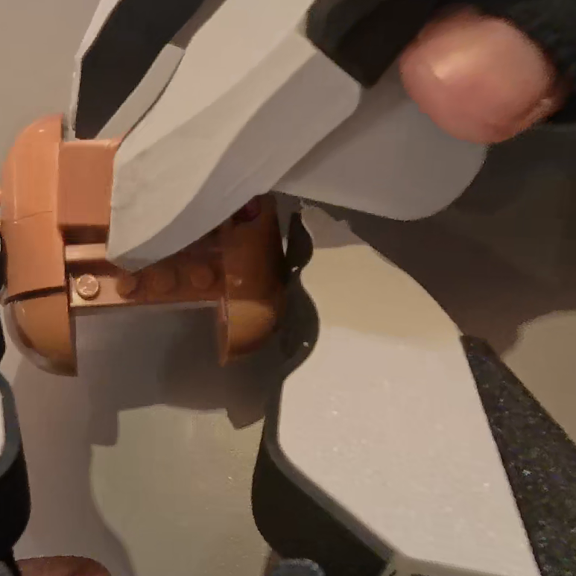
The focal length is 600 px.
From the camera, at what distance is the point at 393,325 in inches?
3.90

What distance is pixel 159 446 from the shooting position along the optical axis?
15.9 centimetres

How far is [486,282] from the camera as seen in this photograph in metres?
0.18

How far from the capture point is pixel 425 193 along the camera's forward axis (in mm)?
120

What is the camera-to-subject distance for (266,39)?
83 mm

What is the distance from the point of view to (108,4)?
128mm

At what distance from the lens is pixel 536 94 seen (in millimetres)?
87
